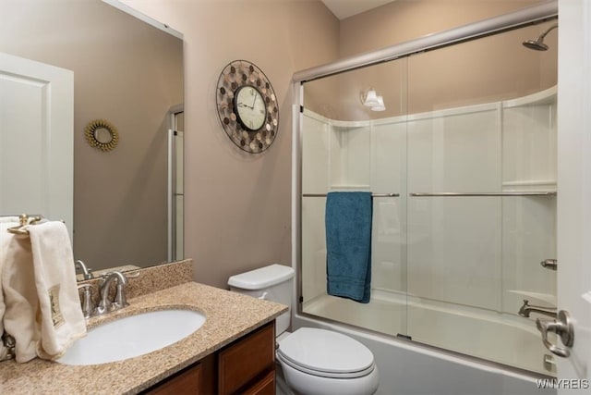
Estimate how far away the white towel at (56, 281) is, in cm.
75.4
